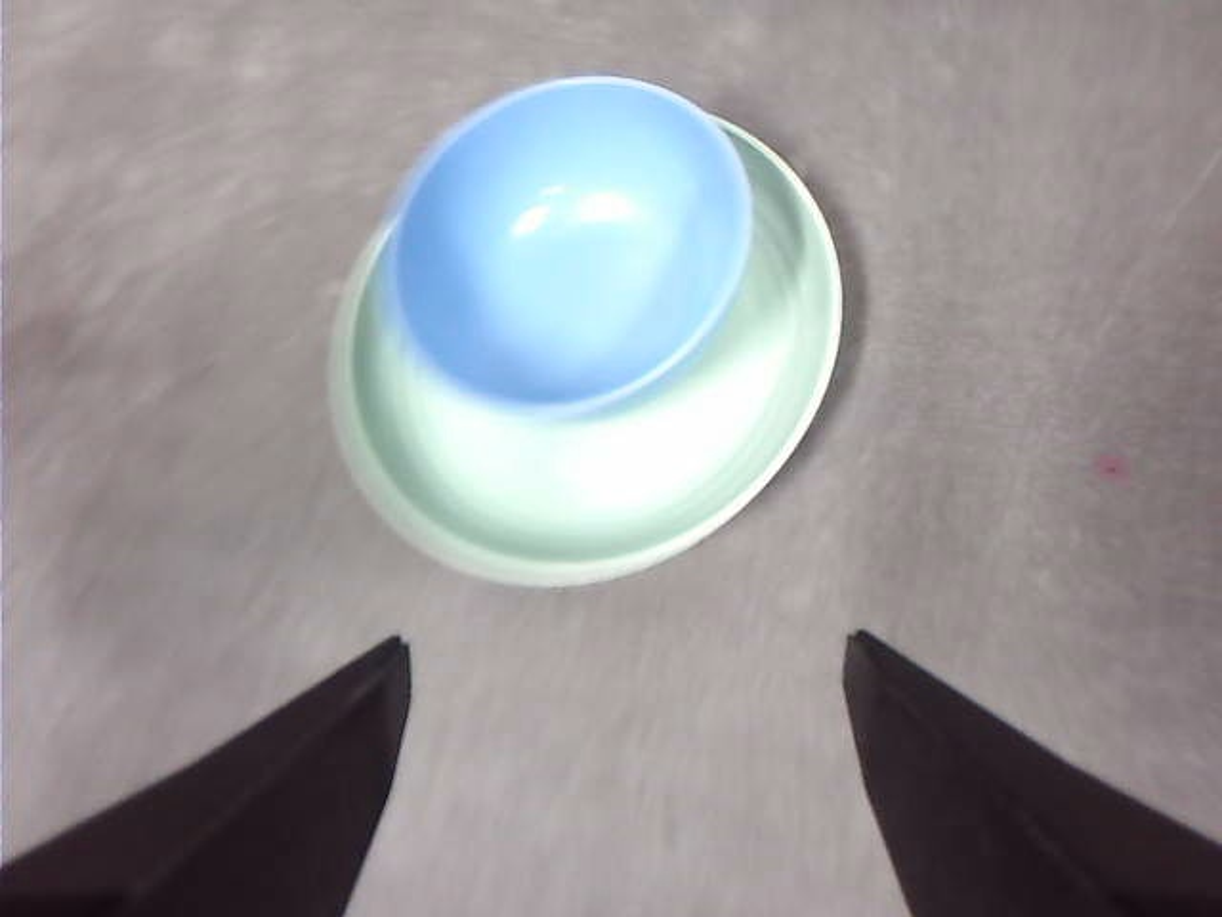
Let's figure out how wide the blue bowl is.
138mm
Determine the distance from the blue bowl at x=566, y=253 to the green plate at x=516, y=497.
111mm
